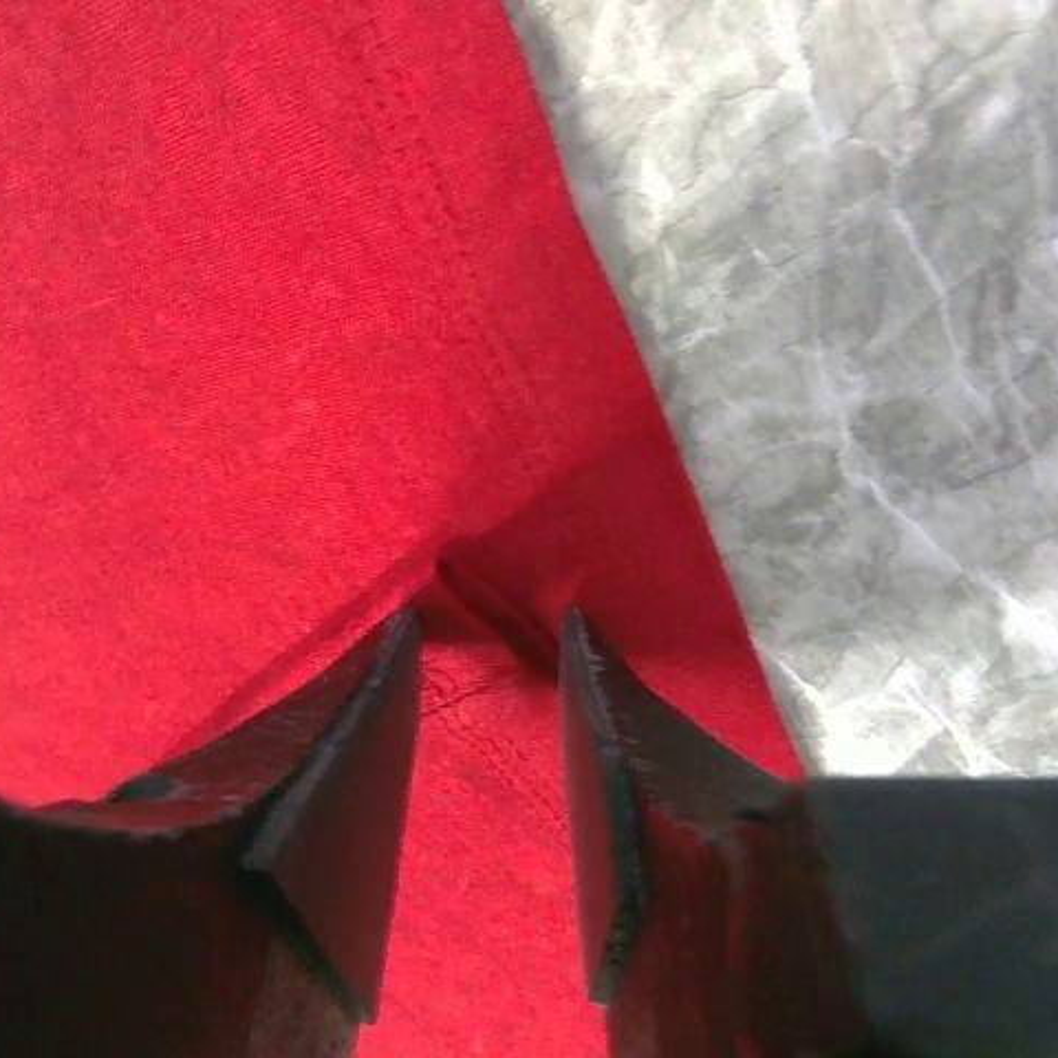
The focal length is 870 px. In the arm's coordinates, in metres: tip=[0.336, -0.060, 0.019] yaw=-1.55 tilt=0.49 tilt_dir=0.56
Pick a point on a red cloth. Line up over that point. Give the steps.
Red cloth: pixel (214, 342)
Going straight down, the gripper lands at: (496, 614)
Offset right in the picture ≈ -0.049 m
Offset up in the picture ≈ 0.045 m
Picture right, in the arm's axes = (cos(yaw), sin(yaw)) = (cos(-1.55), sin(-1.55)) = (0.021, -1.000)
Picture up, in the arm's axes = (-sin(yaw), cos(yaw)) = (1.000, 0.021)
Move = offset right · picture right + offset up · picture up = -0.049 · (0.021, -1.000) + 0.045 · (1.000, 0.021) = (0.044, 0.050) m
Goal = tip + move = (0.336, -0.060) + (0.044, 0.050) = (0.380, -0.010) m
Distance to move = √(0.044² + 0.050²) = 0.067 m
Already lined up (within 0.02 m)? 0.067 ≥ 0.02, so no
